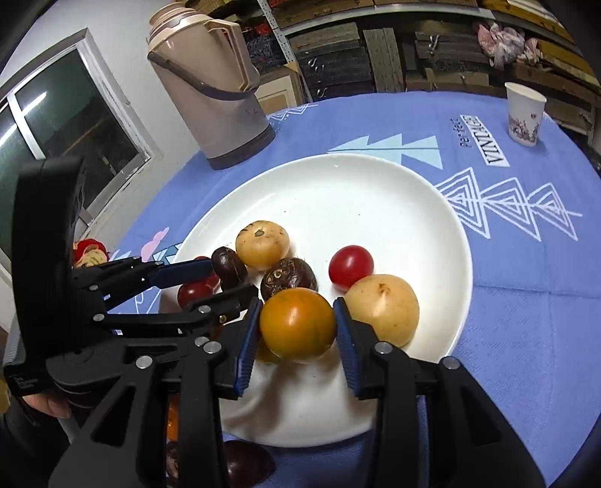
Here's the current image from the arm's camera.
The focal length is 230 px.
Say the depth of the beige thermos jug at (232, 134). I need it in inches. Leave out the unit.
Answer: 14.9
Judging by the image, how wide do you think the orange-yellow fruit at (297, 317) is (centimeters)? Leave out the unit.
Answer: 3.4
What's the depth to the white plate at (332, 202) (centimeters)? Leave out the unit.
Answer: 22.5
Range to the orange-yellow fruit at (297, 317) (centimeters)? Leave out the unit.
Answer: 9.4
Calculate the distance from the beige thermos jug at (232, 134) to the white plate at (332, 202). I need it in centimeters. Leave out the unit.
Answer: 27.2
